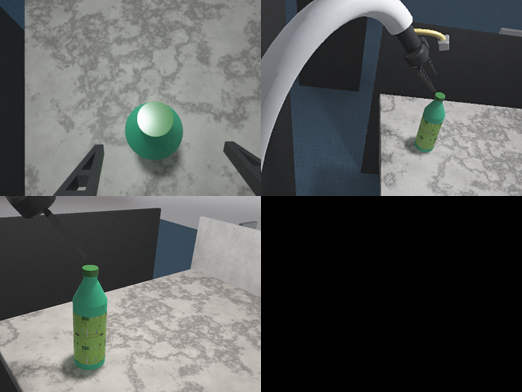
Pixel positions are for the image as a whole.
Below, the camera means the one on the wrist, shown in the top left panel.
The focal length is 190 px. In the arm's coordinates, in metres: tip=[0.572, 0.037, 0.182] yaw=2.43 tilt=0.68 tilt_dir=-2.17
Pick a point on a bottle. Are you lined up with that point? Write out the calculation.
Bottle: at (154, 127)
Going straight down, the gripper lands at: (157, 151)
Error right in the picture ~ -0.004 m
Error up in the picture ~ 0.018 m
Picture right, in the arm's axes = (cos(yaw), sin(yaw)) = (cos(2.43), sin(2.43)) = (-0.757, 0.653)
Picture up, in the arm's axes = (-sin(yaw), cos(yaw)) = (-0.653, -0.757)
Move = error right * picture right + error up * picture up = -0.004 * (-0.757, 0.653) + 0.018 * (-0.653, -0.757) = (-0.009, -0.016) m
New position = tip + move = (0.572, 0.037) + (-0.009, -0.016) = (0.563, 0.021) m
Distance to move = sqrt((-0.009)**2 + (-0.016)**2) = 0.018 m
Lined up (within 0.02 m)? 0.018 < 0.02, so yes
